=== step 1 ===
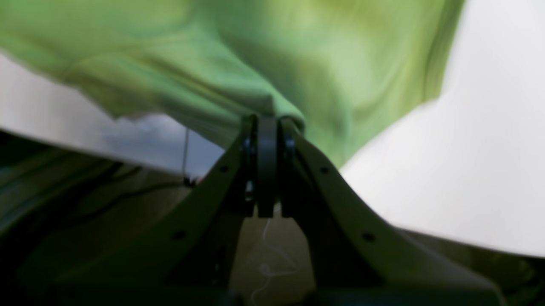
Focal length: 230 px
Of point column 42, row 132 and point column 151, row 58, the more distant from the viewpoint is point column 42, row 132.
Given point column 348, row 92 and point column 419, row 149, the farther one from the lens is point column 419, row 149.
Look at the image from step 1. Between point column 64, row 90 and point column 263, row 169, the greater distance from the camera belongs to point column 64, row 90.
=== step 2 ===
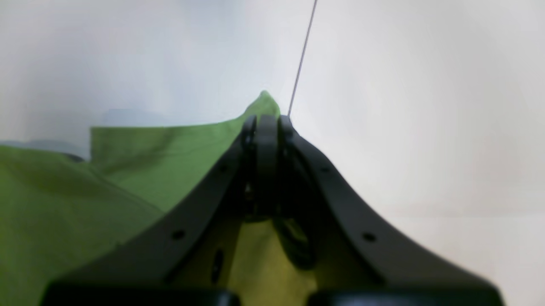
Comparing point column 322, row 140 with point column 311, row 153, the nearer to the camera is point column 311, row 153.
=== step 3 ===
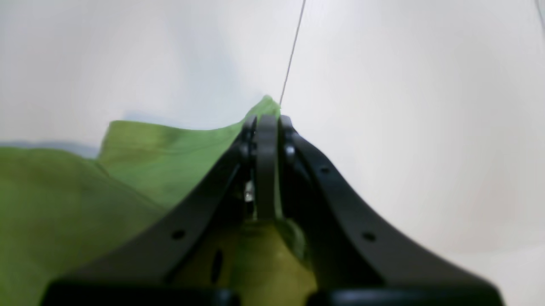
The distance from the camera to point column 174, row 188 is 16.1 cm.
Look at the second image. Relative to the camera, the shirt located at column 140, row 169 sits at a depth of 15.8 cm.
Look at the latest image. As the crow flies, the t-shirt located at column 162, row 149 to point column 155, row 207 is 4.1 cm.
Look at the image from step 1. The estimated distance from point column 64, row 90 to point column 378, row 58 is 21.1 cm.
